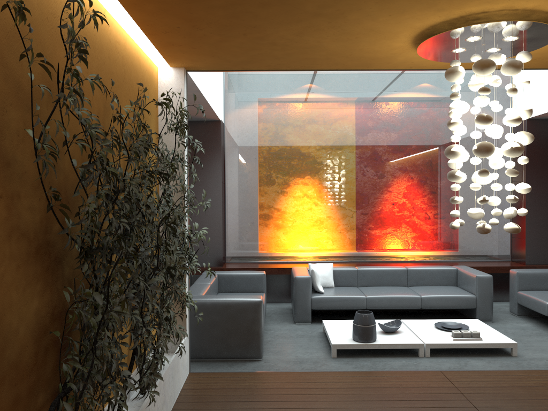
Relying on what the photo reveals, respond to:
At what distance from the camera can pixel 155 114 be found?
4.46 meters

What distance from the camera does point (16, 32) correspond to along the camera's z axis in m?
2.03

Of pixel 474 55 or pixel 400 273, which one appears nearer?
pixel 474 55

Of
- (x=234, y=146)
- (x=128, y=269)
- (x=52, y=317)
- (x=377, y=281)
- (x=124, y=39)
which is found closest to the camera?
(x=128, y=269)

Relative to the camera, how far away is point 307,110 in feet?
27.0

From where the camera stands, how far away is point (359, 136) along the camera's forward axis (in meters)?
8.22

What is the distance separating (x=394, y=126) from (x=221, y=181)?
3.14m

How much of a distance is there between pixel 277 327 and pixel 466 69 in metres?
3.89

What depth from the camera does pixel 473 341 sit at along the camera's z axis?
17.1 ft

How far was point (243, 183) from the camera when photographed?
8232 mm

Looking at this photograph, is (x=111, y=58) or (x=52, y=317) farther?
(x=111, y=58)

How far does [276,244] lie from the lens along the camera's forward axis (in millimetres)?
8253

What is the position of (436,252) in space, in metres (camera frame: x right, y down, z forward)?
(2.83, 0.82, 8.26)

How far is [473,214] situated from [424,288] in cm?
355

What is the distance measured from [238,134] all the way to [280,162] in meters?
0.87

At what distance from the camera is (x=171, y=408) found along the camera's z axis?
390cm

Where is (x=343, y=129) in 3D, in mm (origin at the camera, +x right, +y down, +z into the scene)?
(1210, -1321, 8221)

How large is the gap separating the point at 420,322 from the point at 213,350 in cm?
268

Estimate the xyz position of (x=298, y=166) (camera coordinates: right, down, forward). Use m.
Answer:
(0.43, -0.67, 8.23)

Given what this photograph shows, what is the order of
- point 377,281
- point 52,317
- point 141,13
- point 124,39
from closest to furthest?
point 52,317, point 141,13, point 124,39, point 377,281

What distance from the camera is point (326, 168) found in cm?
823

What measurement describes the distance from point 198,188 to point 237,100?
1.71 metres

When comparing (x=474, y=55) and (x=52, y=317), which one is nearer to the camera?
(x=52, y=317)
